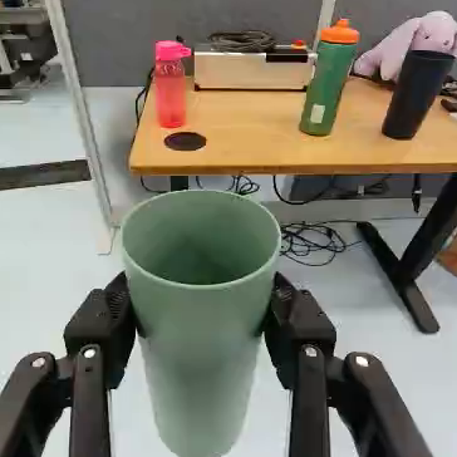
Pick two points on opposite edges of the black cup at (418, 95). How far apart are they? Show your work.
Actual size ≈ 7.4 cm
Opposite edges: (396, 88), (433, 100)
Size in the image = sqrt((433 - 396)^2 + (100 - 88)^2) = 39 px
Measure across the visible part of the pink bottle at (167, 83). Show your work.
Actual size ≈ 6.3 cm
Opposite edges: (154, 83), (184, 85)
Size in the image = sqrt((184 - 154)^2 + (85 - 83)^2) = 30 px
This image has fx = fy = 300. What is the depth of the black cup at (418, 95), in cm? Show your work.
Distance from the camera = focal length * actual size / size in the image = 300 * 7.4 / 39 = 56.9 cm
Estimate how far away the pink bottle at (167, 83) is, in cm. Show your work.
Distance from the camera = focal length * actual size / size in the image = 300 * 6.3 / 30 = 63.0 cm
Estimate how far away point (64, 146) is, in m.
2.039
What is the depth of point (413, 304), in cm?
108.1
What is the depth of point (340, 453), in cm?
73.4
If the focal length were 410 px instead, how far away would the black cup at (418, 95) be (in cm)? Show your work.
Distance from the camera = focal length * actual size / size in the image = 410 * 7.4 / 39 = 77.8 cm
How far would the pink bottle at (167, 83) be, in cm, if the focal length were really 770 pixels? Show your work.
Distance from the camera = focal length * actual size / size in the image = 770 * 6.3 / 30 = 161.7 cm
